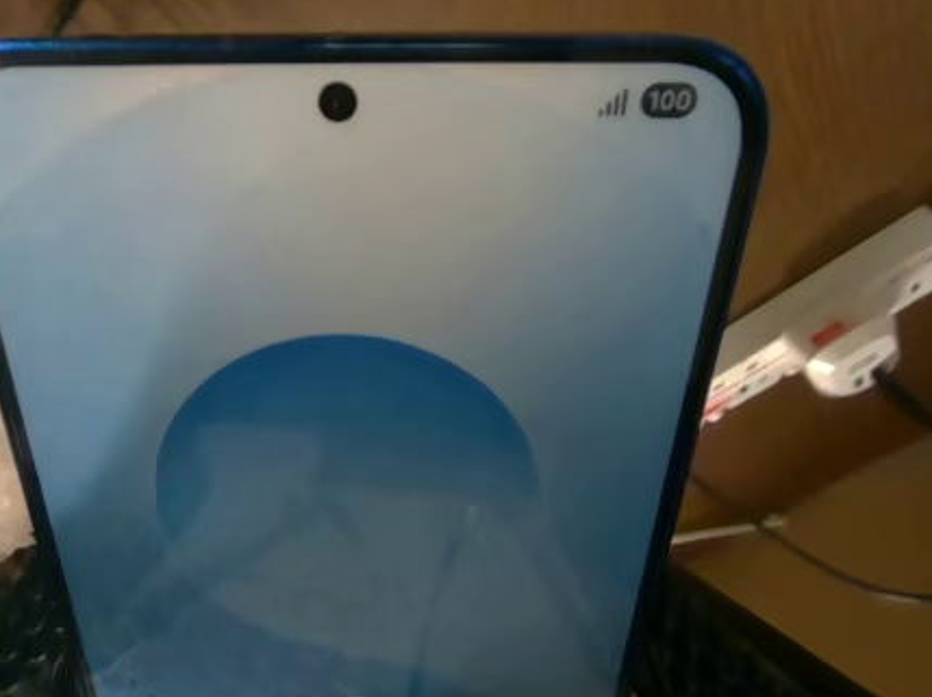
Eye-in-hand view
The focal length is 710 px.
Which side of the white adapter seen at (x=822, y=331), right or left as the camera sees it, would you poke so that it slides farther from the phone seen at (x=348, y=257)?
left
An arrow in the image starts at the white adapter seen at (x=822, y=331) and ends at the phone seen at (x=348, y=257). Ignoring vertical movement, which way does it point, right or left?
left
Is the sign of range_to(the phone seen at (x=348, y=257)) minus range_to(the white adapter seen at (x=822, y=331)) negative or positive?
negative
